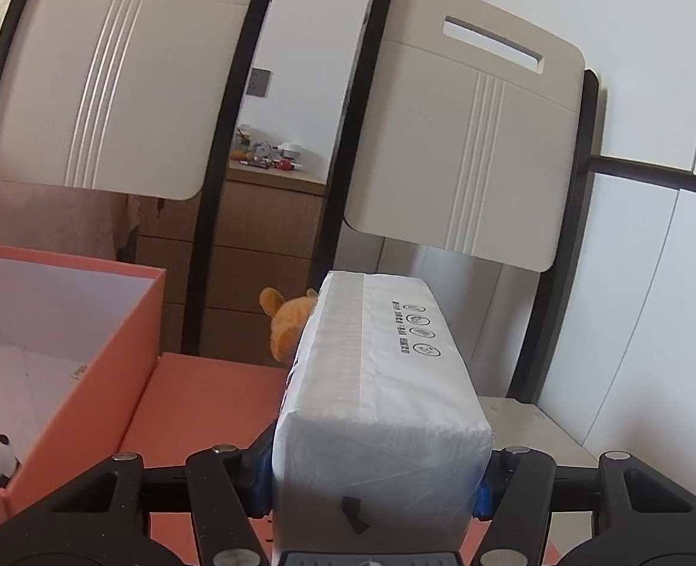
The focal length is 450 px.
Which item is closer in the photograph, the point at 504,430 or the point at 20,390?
the point at 20,390

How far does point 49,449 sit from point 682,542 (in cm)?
21.2

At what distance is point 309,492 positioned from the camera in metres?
0.095

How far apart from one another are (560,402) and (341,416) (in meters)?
0.545

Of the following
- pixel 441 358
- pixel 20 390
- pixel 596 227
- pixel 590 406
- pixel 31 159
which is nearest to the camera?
pixel 441 358

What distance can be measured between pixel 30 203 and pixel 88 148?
0.234m

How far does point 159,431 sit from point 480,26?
1.826 feet

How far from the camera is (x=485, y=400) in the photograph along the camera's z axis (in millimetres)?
559

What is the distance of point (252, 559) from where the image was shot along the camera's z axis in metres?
0.058

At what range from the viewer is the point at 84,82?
1.330 feet

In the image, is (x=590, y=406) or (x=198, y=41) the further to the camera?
(x=590, y=406)

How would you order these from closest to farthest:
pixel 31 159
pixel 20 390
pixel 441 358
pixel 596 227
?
pixel 441 358 → pixel 20 390 → pixel 31 159 → pixel 596 227

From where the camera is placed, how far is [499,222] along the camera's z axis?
53.3 centimetres

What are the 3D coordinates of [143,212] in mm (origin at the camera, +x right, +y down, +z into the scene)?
(-418, -150, 857)

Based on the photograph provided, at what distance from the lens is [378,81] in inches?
18.60

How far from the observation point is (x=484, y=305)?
800mm

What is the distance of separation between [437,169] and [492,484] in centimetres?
45.3

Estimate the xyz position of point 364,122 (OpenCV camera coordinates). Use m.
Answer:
(0.017, -0.177, 0.478)

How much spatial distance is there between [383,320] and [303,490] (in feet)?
0.205

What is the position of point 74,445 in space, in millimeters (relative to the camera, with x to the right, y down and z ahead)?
(-136, 76, 183)

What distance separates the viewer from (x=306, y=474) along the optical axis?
0.094m

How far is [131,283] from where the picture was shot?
405 millimetres

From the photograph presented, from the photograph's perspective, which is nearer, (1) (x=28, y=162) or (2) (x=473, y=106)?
(1) (x=28, y=162)
